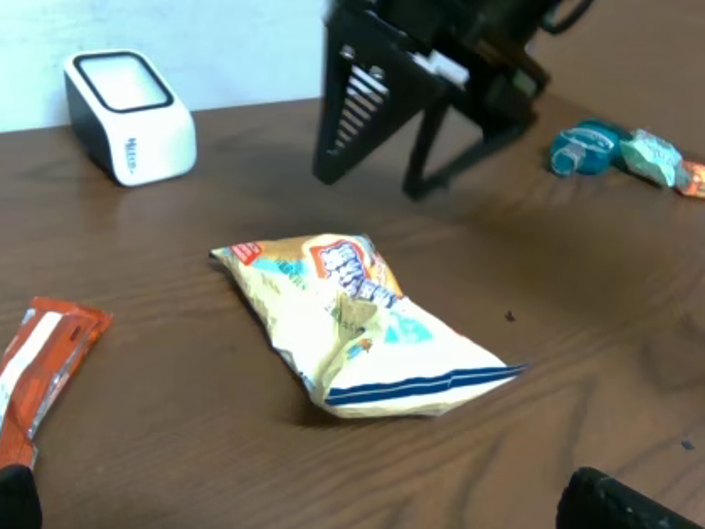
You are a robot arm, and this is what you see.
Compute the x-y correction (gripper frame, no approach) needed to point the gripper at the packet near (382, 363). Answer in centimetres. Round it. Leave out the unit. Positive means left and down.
-5, 9

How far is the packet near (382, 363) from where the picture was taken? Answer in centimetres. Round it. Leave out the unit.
30

